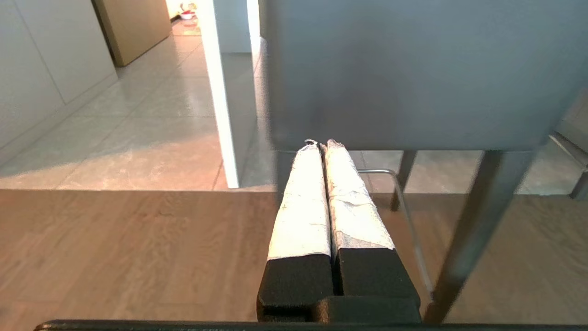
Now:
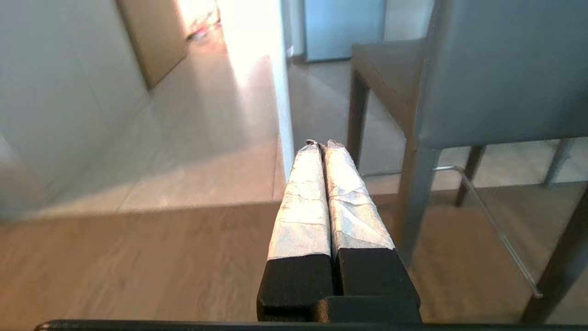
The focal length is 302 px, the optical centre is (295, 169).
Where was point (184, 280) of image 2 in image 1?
[104, 263]
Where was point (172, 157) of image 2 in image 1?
[125, 139]
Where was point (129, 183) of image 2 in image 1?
[75, 162]
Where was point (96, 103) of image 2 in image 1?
[52, 78]
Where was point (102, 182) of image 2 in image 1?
[48, 158]
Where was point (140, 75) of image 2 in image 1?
[108, 53]
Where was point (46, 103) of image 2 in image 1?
out of view
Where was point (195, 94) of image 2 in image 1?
[166, 77]
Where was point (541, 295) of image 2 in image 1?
[433, 302]
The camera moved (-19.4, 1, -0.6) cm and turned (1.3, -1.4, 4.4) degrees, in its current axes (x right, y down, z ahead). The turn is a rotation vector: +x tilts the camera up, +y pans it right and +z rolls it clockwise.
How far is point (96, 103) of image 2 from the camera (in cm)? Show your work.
In image 1: (52, 78)
Lens distortion: small
Corrected for the turn = (52, 78) rotated by (-1.3, 1.4, -4.4) degrees = (59, 105)
Disparity in x = 59 - 96 = -37 px
Pixels from centre = 59 - 295 = -236 px
Depth = (focal length * move right - pixels from centre * move ahead) / disparity = (302 * (-19.4) - (-236) * (-0.6)) / (-37) = (-5858.8 - 141.6) / (-37) = -6000.4 / (-37) = 162.2 cm
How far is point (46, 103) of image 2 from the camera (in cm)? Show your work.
In image 1: out of view, so can't triangulate
Depth ≈ 128.3 cm
